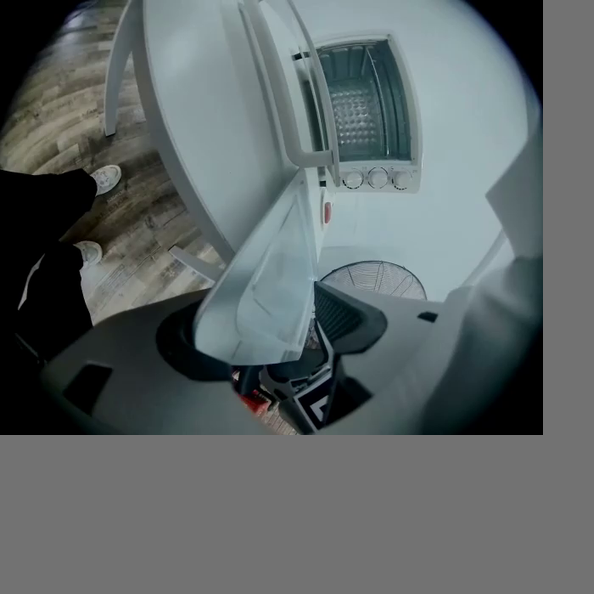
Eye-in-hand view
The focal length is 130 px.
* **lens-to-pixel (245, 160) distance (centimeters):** 9.6
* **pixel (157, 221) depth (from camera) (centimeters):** 54.7
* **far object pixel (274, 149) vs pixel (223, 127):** pixel (274, 149)
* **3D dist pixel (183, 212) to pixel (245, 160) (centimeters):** 77.8
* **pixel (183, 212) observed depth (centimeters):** 68.0
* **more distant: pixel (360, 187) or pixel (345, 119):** pixel (345, 119)
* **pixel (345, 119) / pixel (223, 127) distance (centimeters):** 53.2
